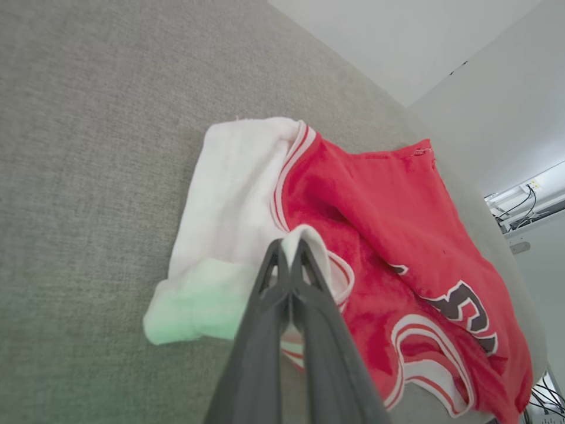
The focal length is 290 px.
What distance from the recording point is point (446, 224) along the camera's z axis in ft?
0.912

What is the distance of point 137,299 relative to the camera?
0.117 meters

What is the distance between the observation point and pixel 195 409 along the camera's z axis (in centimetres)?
12.0

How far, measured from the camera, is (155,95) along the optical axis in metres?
0.155

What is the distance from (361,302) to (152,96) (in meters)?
0.161

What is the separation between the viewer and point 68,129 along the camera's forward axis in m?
0.123

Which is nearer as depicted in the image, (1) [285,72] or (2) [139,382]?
(2) [139,382]

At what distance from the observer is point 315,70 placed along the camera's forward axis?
0.903ft

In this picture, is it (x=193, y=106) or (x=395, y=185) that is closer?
(x=193, y=106)

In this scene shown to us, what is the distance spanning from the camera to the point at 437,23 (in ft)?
1.924

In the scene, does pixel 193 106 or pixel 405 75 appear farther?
pixel 405 75

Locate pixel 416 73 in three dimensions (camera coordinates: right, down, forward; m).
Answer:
(0.330, -0.341, 0.698)

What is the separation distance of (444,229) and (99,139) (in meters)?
0.278

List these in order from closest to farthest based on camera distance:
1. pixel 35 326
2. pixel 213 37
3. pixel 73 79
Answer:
pixel 35 326 < pixel 73 79 < pixel 213 37

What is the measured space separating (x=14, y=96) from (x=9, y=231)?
58 mm

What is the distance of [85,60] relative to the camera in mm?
140

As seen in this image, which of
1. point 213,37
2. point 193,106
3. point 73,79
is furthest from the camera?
point 213,37

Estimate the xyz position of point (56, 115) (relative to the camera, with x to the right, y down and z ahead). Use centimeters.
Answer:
(-9.6, -4.1, 12.2)

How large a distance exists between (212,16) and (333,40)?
45.0cm

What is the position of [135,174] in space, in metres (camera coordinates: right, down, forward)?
(-0.066, -0.017, 0.132)

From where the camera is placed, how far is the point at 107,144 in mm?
130

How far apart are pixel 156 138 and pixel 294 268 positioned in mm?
104

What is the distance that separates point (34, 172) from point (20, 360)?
0.216 ft
